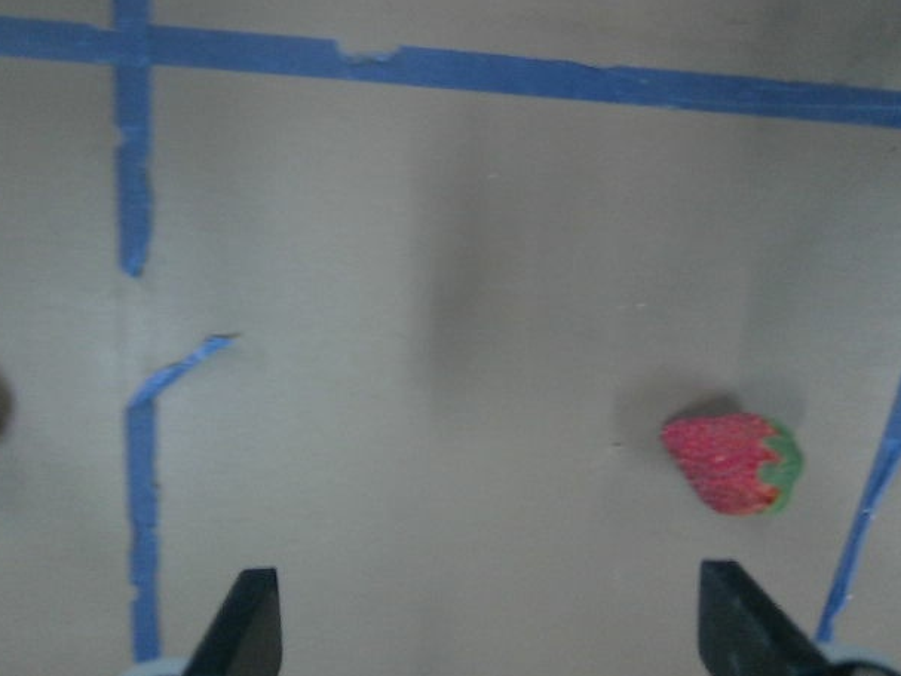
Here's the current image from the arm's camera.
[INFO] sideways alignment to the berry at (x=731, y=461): 7.3 cm to the right.
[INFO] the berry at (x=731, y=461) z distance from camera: 19.9 cm.
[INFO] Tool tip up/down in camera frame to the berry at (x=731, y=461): Up.
